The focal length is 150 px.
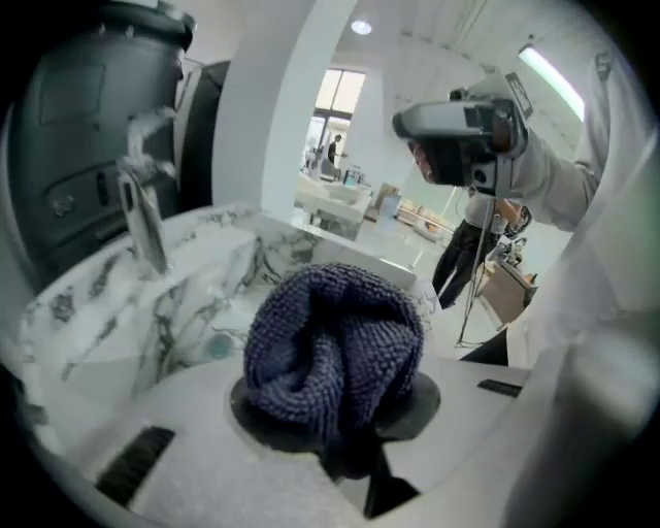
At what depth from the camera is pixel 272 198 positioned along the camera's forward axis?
18.11 inches

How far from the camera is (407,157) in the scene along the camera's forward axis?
11.293 ft

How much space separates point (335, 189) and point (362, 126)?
3877 millimetres

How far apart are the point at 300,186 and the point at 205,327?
761 millimetres

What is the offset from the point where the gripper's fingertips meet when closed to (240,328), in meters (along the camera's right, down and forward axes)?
(-0.177, 0.074, 0.154)

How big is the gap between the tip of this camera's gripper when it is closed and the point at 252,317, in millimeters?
252

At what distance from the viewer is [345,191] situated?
3.569ft

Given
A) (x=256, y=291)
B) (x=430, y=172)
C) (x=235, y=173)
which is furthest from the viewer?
(x=235, y=173)

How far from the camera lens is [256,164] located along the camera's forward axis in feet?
1.192

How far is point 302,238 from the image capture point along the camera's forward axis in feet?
0.952

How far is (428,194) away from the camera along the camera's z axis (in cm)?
385.5

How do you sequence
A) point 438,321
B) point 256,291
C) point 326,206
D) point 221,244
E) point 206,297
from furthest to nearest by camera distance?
point 326,206
point 256,291
point 221,244
point 206,297
point 438,321

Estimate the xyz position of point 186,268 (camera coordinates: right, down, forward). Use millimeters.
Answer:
(-208, 9, 180)

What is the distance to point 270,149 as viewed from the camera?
1.139ft

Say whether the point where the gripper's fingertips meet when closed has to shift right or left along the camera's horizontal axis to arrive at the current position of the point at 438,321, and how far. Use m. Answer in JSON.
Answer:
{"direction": "right", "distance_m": 0.129}

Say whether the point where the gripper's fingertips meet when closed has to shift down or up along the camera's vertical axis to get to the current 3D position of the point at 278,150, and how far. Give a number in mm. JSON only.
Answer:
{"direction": "up", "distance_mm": 374}

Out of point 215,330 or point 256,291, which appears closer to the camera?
point 215,330

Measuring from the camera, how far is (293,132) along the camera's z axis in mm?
389

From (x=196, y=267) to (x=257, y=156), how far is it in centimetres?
33.6

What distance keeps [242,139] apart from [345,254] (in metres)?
0.433

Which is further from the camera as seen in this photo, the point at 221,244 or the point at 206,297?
the point at 221,244

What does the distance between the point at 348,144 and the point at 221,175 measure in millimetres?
4464

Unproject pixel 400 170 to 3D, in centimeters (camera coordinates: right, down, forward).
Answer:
(193.6, -248.3, 365.4)

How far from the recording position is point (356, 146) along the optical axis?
3.637 metres

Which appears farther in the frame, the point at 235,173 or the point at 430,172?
the point at 235,173

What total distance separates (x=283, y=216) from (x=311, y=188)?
544mm

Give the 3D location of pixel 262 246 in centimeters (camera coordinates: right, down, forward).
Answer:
(-15.0, -3.4, 33.5)
